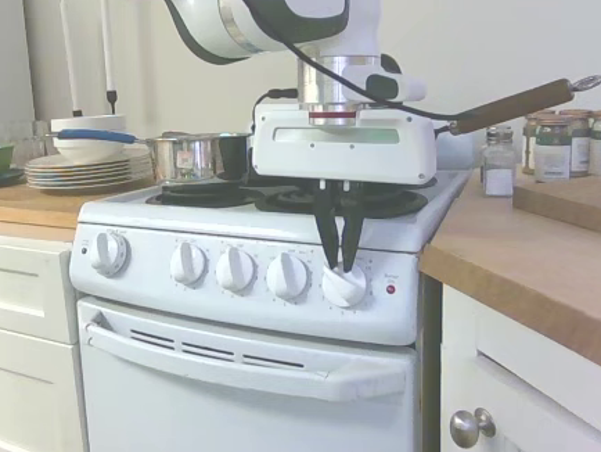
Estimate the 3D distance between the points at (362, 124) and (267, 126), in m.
0.110
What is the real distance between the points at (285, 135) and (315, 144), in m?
0.038
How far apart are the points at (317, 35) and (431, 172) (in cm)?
16.8
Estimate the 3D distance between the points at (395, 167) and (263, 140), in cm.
15.1
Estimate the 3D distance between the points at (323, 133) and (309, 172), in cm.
4.4
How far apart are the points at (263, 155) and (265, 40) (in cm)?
16.1
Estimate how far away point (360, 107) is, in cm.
53.7
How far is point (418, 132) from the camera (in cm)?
51.2
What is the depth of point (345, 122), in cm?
55.7
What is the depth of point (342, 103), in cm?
54.2
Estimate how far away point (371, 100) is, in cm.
52.4
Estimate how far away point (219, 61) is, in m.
0.585
